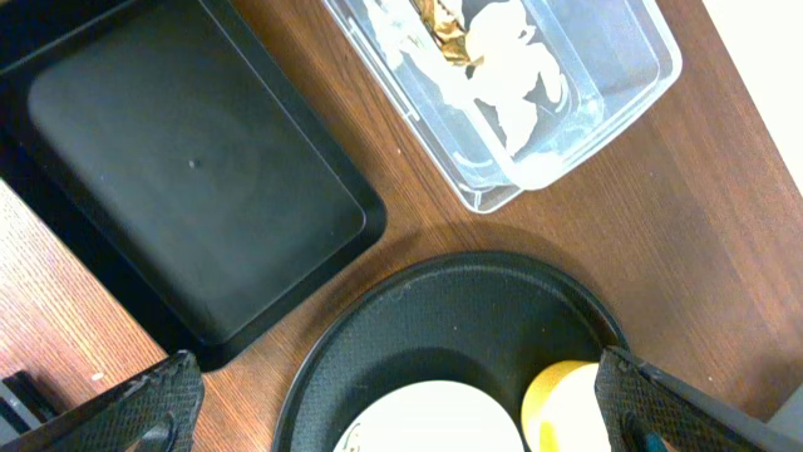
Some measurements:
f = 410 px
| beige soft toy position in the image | not visible |
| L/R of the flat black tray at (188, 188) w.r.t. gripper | left |
